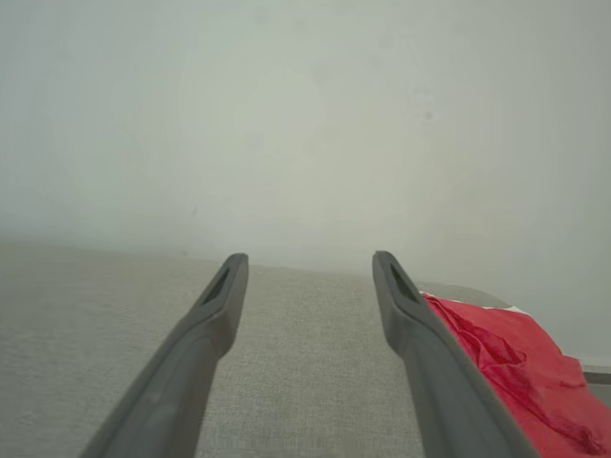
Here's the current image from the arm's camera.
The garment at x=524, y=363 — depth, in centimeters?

about 20 centimeters

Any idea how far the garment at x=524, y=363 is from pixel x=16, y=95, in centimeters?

about 78 centimeters

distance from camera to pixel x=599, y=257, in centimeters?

about 53 centimeters

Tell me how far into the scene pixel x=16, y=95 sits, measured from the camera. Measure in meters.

about 0.54 meters

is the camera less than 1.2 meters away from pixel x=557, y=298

yes

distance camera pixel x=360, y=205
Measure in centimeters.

about 54 centimeters

